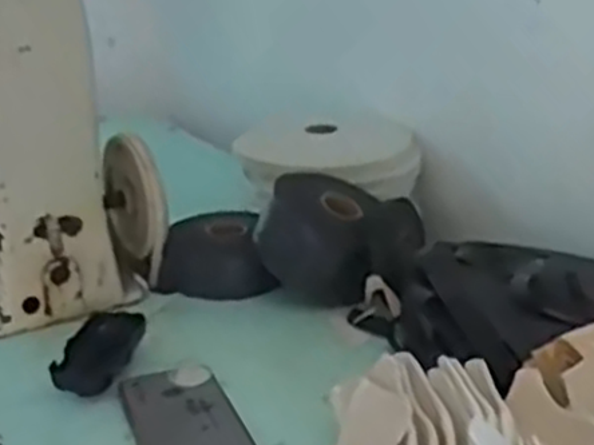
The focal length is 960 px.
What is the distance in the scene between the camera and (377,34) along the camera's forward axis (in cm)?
146.0

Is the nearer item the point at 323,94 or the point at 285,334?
the point at 285,334

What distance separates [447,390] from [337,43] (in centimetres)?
89.6

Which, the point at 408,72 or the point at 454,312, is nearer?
the point at 454,312

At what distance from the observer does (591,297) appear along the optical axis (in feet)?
2.528

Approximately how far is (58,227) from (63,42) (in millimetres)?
172

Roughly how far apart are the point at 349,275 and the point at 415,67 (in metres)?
0.675

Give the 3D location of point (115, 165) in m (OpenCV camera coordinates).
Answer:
(-0.181, -0.058, 0.957)

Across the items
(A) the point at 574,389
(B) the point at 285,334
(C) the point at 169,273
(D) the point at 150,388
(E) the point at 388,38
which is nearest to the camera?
(A) the point at 574,389

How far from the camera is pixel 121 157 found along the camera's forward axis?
94.9 cm

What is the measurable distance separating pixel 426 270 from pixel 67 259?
32.0 centimetres

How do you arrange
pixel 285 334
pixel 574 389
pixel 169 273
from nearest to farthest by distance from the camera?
pixel 574 389 → pixel 285 334 → pixel 169 273

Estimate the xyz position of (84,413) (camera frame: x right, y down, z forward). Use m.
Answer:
(-0.162, 0.146, 0.735)

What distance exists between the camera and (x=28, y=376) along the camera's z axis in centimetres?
77.5

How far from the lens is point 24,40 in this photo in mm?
794

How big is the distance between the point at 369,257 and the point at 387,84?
0.694 meters

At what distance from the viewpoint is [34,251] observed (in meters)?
0.856

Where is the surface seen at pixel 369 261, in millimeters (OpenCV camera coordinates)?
(67, 36, 891)

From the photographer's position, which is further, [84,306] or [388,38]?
[388,38]

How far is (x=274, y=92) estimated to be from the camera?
1.564m

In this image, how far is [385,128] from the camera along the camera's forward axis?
1.125m

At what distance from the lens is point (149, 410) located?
28.63 inches

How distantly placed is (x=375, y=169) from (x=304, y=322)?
0.207 m
